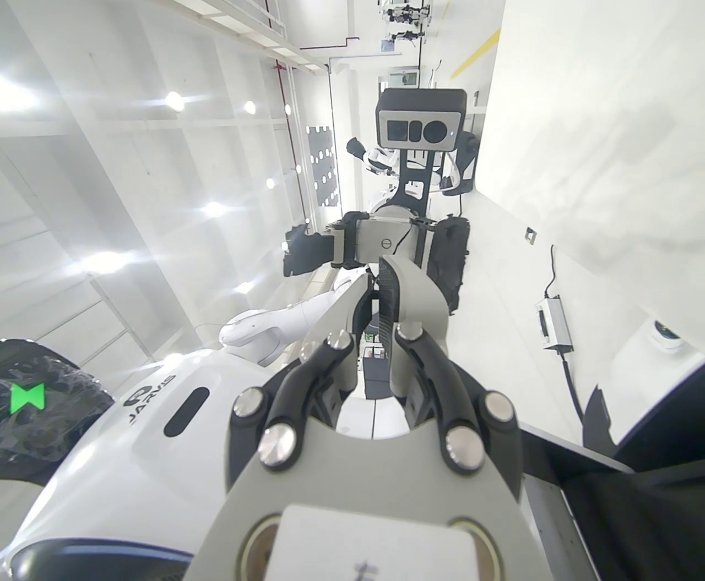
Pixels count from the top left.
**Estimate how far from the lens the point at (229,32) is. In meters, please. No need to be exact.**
4.92 meters

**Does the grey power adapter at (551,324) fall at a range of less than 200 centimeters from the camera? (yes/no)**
yes

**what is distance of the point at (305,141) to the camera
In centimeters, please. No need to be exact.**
702 centimeters

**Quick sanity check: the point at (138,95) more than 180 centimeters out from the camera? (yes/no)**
yes

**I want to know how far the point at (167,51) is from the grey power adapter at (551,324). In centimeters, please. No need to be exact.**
643 centimeters

